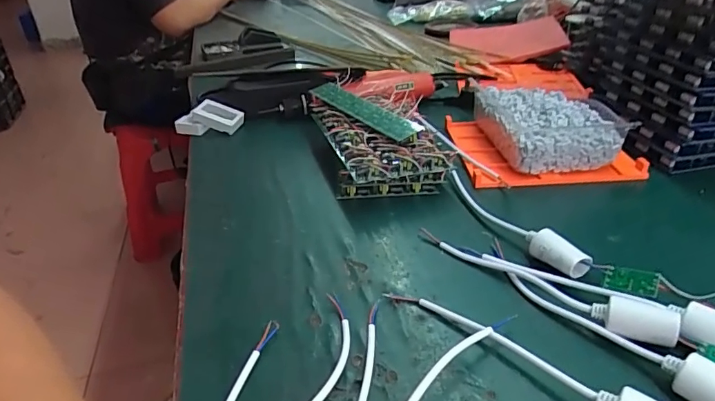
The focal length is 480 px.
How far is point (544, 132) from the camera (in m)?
0.552
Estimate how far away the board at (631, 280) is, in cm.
37.3
